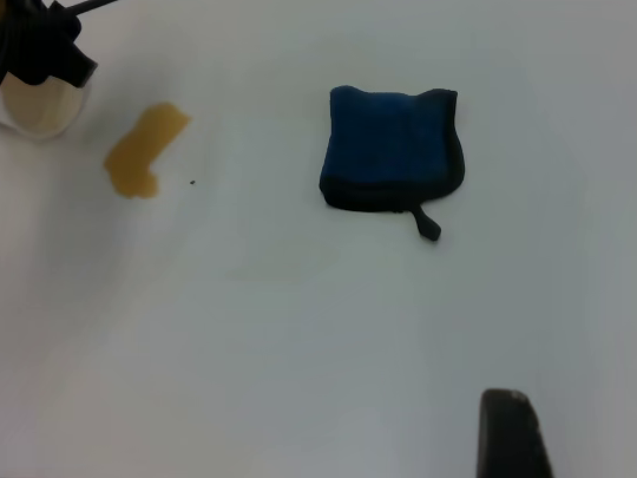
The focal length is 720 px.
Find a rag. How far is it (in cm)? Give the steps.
Location: (392, 149)
Edges: (326, 151), (463, 168)
Span in the image = sqrt((463 - 326)**2 + (168 - 151)**2) = 138 px
True span ~ 11.3 cm
Depth = focal length * true span / span in the image = 720 * 11.3 / 138 = 59.0 cm
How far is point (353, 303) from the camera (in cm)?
52.6
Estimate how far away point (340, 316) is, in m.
0.52
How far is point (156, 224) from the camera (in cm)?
57.3
